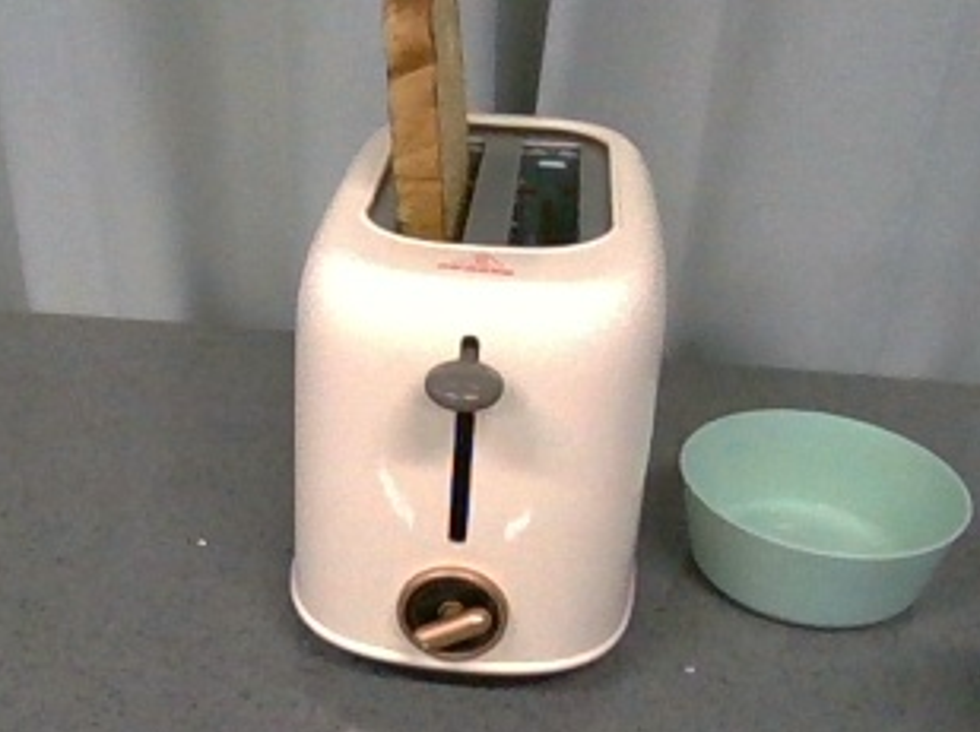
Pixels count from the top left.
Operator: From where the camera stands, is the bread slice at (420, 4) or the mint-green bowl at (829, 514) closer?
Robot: the bread slice
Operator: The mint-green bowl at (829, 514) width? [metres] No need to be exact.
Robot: around 0.11 metres
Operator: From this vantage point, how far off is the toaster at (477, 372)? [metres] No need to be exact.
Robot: around 0.39 metres
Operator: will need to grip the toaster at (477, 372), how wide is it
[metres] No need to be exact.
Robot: around 0.12 metres
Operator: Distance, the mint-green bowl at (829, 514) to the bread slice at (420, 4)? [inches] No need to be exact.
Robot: around 12 inches
